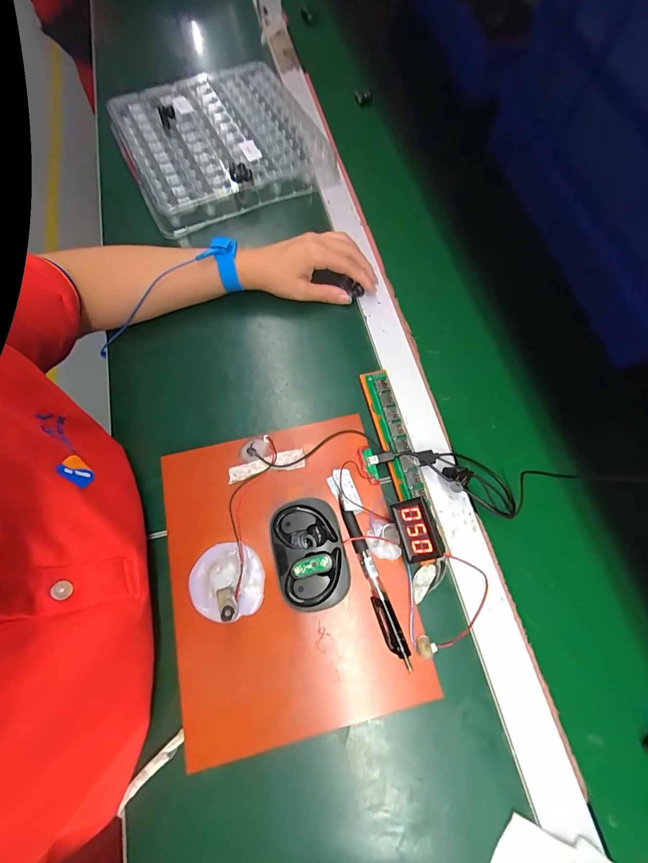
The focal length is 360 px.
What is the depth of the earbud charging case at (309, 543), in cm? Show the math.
Edges: (295, 501), (323, 610)
True span ≈ 9.6 cm
Span in the image = √((323 - 295)² + (610 - 501)²) = 113 px
Distance from the camera = focal length · true span / span in the image = 360 · 9.6 / 113 = 30.6 cm
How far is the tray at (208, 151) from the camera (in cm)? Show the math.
Edges: (131, 174), (306, 112)
True span ≈ 26.1 cm
Span in the image = √((306 - 131)² + (174 - 112)²) = 186 px
Distance from the camera = focal length · true span / span in the image = 360 · 26.1 / 186 = 50.5 cm
